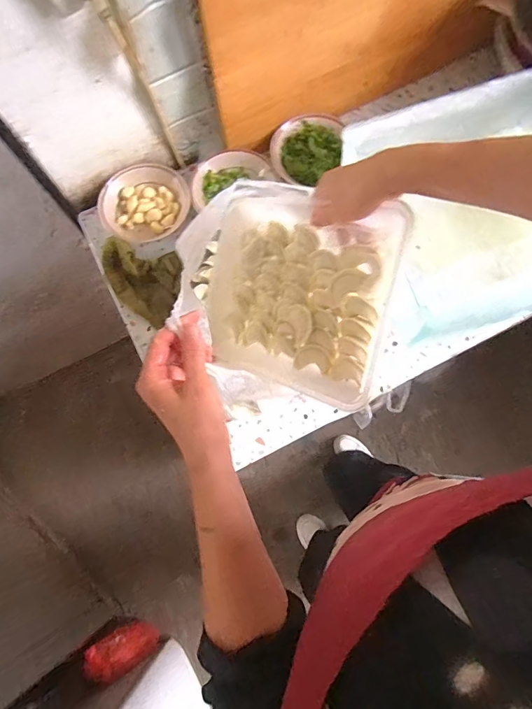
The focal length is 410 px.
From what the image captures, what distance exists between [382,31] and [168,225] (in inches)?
20.59

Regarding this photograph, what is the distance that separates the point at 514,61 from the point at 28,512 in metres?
1.631

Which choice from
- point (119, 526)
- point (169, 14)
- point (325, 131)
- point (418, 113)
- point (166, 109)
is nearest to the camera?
point (169, 14)

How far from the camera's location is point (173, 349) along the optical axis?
1.266ft

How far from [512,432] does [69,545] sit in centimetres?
152.9

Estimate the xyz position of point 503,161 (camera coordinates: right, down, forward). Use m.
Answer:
(0.200, -0.163, 0.346)

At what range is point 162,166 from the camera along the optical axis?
2.566 feet

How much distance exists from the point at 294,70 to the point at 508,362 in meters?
1.240

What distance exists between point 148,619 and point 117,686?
20.1cm

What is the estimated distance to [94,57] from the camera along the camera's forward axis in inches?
23.08

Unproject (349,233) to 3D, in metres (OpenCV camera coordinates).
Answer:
(0.105, -0.152, 0.515)

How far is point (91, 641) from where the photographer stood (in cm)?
109.0

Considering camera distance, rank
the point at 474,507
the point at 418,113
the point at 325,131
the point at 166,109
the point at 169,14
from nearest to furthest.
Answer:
the point at 474,507, the point at 169,14, the point at 418,113, the point at 166,109, the point at 325,131

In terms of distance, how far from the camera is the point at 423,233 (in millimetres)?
722

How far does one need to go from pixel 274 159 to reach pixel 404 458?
1.080 meters

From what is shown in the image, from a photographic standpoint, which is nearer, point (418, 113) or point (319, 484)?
point (418, 113)

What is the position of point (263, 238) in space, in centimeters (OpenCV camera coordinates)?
(-0.3, -16.3, 58.0)

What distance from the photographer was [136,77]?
631mm

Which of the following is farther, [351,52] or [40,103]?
[351,52]

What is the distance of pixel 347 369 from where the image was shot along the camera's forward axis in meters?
0.499

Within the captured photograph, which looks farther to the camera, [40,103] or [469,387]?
[469,387]

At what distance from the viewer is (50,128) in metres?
0.649

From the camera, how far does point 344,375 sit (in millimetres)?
504
